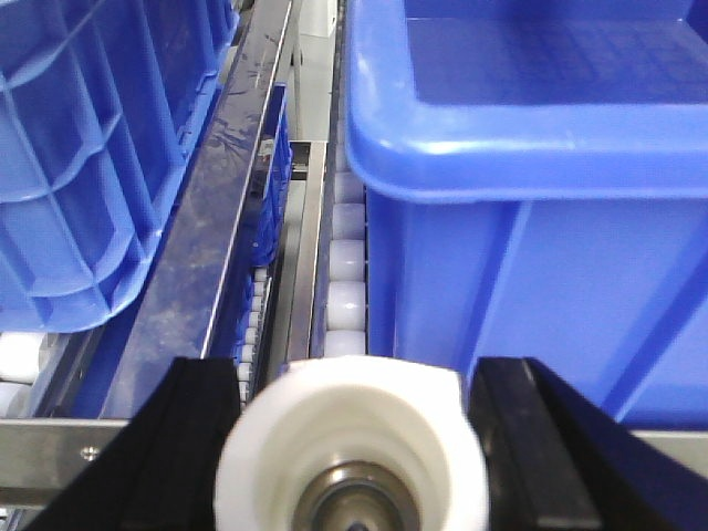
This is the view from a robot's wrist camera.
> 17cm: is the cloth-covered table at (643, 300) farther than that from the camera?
not in the image
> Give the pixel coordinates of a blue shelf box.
(531, 155)
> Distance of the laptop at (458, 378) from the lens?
can't see any laptop
